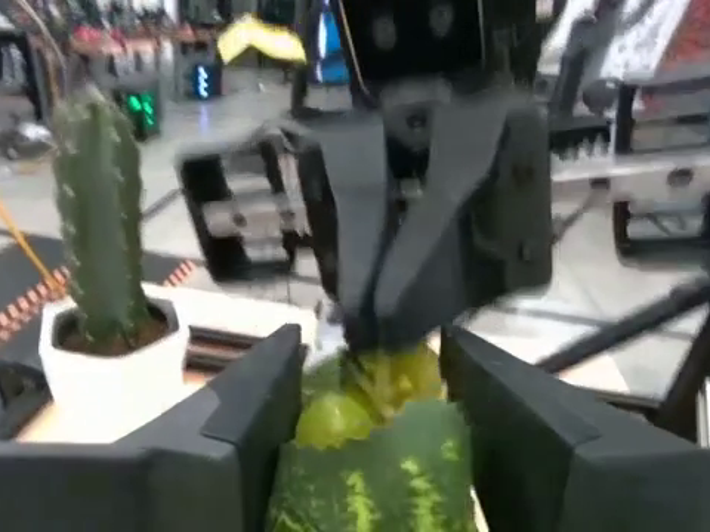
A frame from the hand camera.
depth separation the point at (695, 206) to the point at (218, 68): 557.3 centimeters.
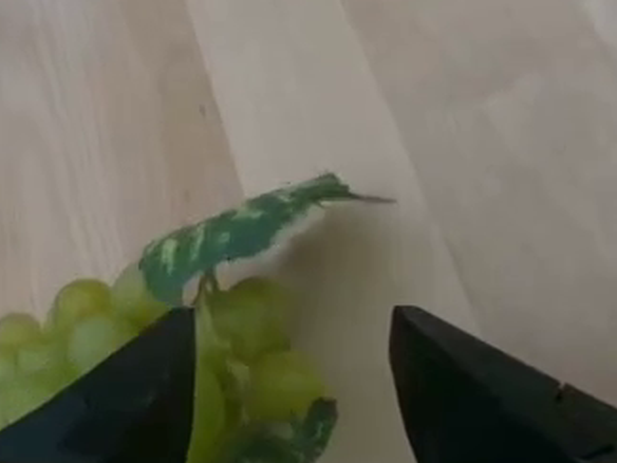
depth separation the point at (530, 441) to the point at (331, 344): 9.0 centimeters.
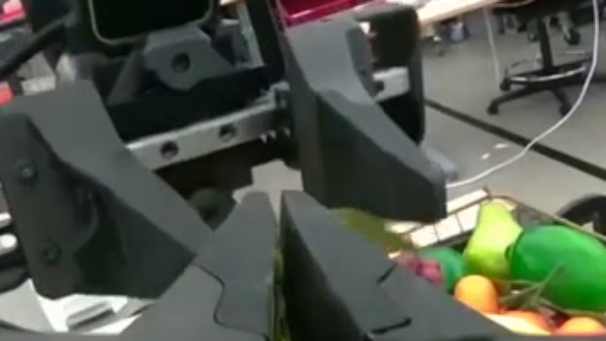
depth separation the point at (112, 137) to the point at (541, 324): 32.2 centimeters.
